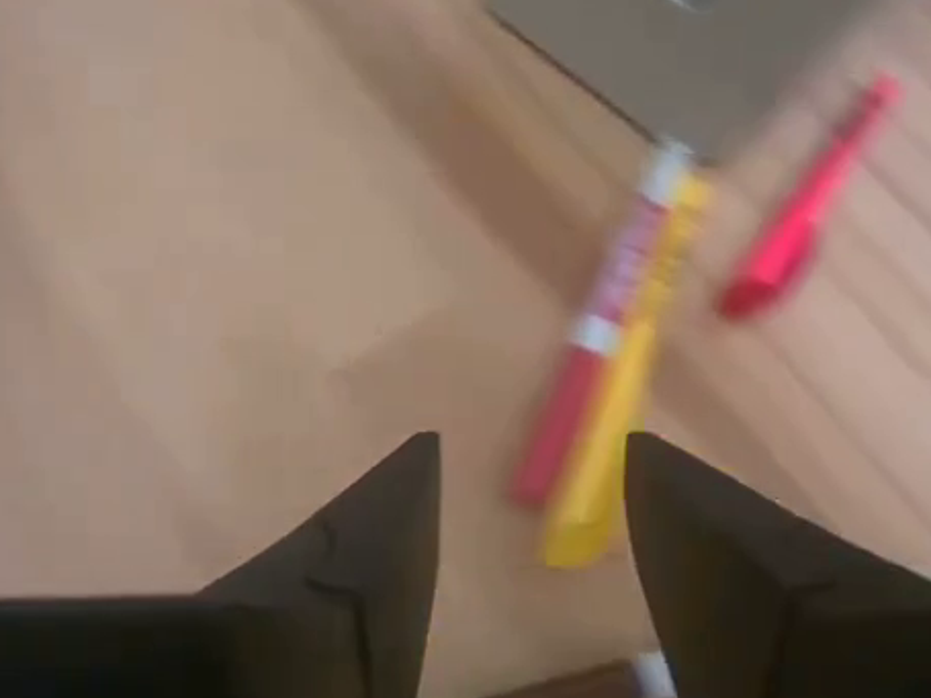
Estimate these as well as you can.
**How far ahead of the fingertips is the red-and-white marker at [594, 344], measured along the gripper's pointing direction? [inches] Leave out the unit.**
3.2

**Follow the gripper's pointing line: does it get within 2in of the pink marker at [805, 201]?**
no

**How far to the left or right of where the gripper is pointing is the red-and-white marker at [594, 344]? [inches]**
0.9 right

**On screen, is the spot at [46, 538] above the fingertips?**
no

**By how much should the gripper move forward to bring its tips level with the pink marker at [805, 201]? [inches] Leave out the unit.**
5.2

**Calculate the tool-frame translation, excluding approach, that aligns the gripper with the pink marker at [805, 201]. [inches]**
4.0 right / 0.9 up

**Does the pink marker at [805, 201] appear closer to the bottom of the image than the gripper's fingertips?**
no

